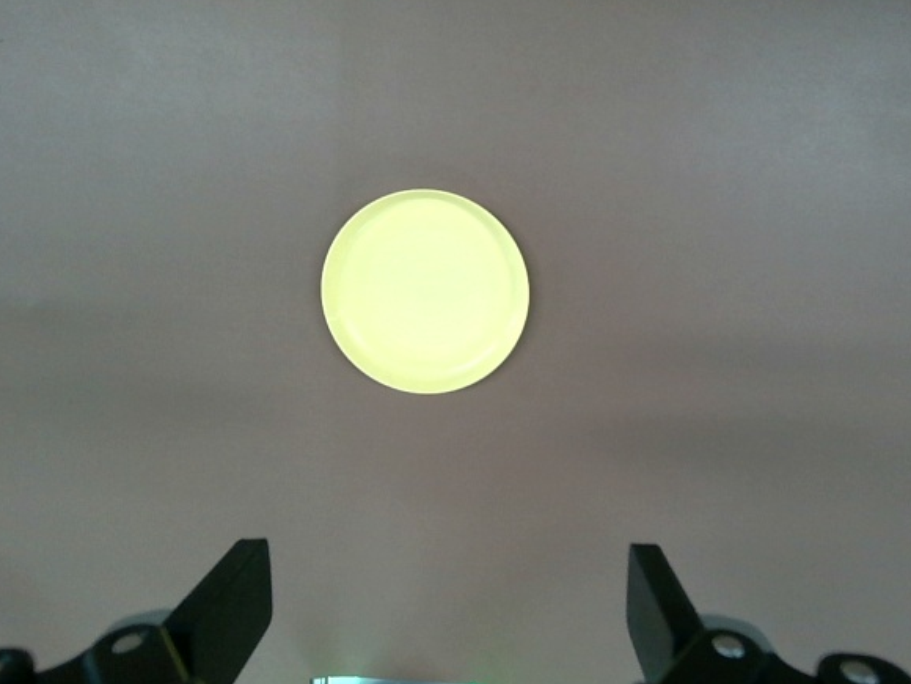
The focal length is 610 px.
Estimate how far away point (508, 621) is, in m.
0.64
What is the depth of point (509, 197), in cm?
53.9
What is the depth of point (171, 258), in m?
0.55
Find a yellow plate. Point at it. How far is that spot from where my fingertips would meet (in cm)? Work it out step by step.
Where the fingertips would meet: at (455, 558), depth ≈ 16.4 cm
Yellow plate: at (423, 280), depth ≈ 55.3 cm
Forward = object depth − fingertip depth = 55.3 − 16.4 = 38.9 cm
Right of the fingertips ≈ -5.5 cm
Down from the fingertips ≈ -11.1 cm
Total distance = √(forward² + right² + down²) = √(38.9² + (-5.5)² + (-11.1)²) = 40.8 cm
